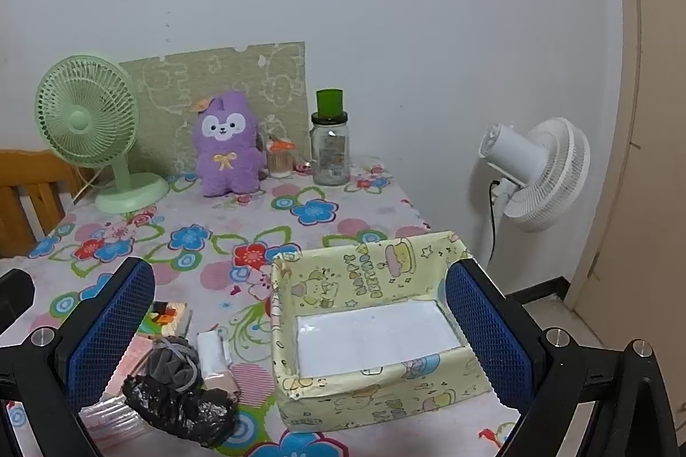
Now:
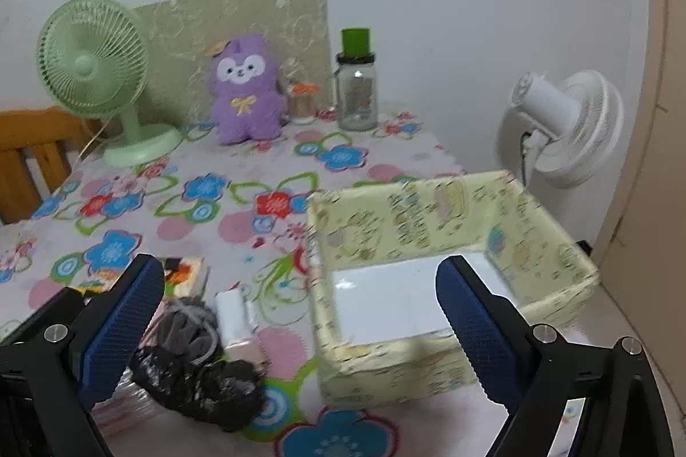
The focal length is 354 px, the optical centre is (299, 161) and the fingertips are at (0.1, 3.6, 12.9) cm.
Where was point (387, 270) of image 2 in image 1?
[344, 317]
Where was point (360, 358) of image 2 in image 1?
[305, 388]
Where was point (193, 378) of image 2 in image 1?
[177, 403]
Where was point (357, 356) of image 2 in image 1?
[302, 386]
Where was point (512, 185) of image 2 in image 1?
[457, 244]
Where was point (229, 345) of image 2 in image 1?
[207, 377]
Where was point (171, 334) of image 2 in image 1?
[159, 367]
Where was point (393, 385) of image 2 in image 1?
[337, 412]
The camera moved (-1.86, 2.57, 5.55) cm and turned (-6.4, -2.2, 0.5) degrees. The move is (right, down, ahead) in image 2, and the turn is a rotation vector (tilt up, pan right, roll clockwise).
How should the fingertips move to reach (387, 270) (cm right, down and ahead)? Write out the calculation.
In image 1: (344, 317)
Lens distortion: small
With the camera's turn undone = (344, 317) rotated by (6.4, 2.2, -0.5) degrees = (357, 272)
Parallax in x = 357 - 387 = -30 px
Pixels from centre = 357 - 299 = 58 px
Depth = (focal length * move right - pixels from centre * move ahead) / parallax = (354 * (-1.86) - 58 * 5.55) / (-30) = (-658.44 - 321.9) / (-30) = -980.34 / (-30) = 32.7 cm
Right of the camera ~ 8.6 cm
Down from the camera ~ 10.7 cm
From the fingertips = (right, down, depth) - fingertips = (8.6, 10.7, 32.7) - (0.1, 3.6, 12.9) = (8.5, 7.1, 19.8) cm
Between the fingers? no
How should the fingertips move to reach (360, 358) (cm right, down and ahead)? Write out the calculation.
In image 1: (305, 388)
Lens distortion: too large to triangulate
Estimated depth ~ 16.0 cm
Right of the camera ~ 3.2 cm
Down from the camera ~ 10.2 cm
From the fingertips = (right, down, depth) - fingertips = (3.2, 10.2, 16.0) - (0.1, 3.6, 12.9) = (3.1, 6.6, 3.1) cm
Between the fingers? no
